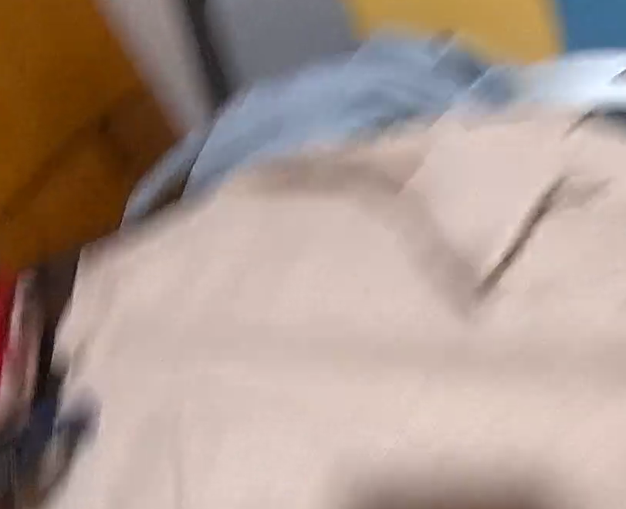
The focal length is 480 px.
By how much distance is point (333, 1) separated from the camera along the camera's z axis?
94.5 cm

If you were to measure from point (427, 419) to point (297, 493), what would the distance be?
0.072 metres

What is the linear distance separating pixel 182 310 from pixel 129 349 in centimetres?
6.2

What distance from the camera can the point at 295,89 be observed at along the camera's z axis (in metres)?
0.912

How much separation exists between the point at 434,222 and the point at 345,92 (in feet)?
1.871

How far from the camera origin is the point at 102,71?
140.2 cm

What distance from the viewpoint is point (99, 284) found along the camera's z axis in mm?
530

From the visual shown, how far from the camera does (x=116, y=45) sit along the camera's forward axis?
145.2 cm

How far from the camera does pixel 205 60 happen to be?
125.6 centimetres

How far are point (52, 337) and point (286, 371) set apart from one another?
0.467 meters

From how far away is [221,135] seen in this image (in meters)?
0.988

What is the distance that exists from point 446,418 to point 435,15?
0.877m

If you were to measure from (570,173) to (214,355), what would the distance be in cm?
26.3

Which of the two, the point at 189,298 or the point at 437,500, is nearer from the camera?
the point at 437,500

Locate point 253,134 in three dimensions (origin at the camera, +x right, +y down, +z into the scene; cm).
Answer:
(-12.2, -23.7, 90.6)

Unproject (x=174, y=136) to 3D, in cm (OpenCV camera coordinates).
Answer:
(-51.0, -44.2, 163.7)

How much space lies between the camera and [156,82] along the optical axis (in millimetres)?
1595

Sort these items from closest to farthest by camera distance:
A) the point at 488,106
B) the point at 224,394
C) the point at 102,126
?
the point at 224,394
the point at 488,106
the point at 102,126

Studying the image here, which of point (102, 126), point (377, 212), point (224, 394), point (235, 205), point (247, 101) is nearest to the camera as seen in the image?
point (224, 394)

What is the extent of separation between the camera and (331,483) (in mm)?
200

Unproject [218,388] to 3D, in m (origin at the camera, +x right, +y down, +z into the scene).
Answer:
(-0.060, 0.079, 0.283)

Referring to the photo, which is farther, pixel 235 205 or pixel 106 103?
pixel 106 103

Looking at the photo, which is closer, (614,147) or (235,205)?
(614,147)
